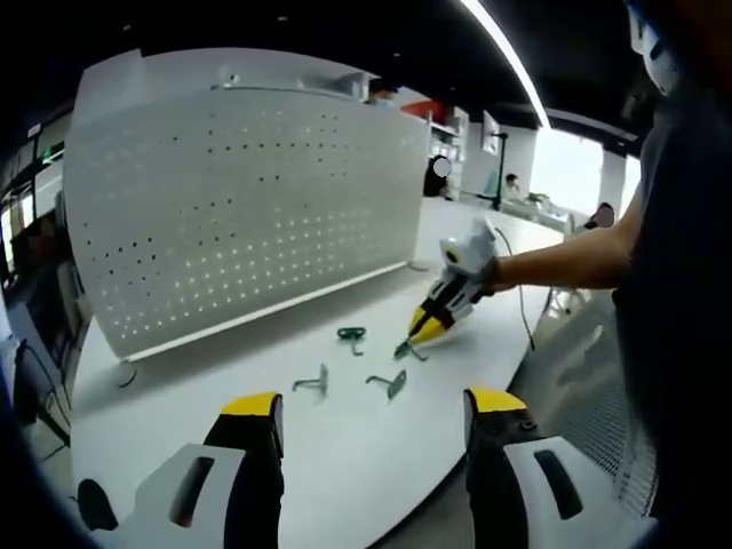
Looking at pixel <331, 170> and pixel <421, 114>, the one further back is pixel <421, 114>.
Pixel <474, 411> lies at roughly 3.4 inches from the camera.
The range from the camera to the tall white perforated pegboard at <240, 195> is 11.8 inches.
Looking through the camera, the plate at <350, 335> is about 14.4 inches away.
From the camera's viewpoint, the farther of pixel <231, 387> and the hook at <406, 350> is the hook at <406, 350>.
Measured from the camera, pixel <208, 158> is 9.6 inches away.
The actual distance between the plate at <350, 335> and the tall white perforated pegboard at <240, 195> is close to 10.6 inches.
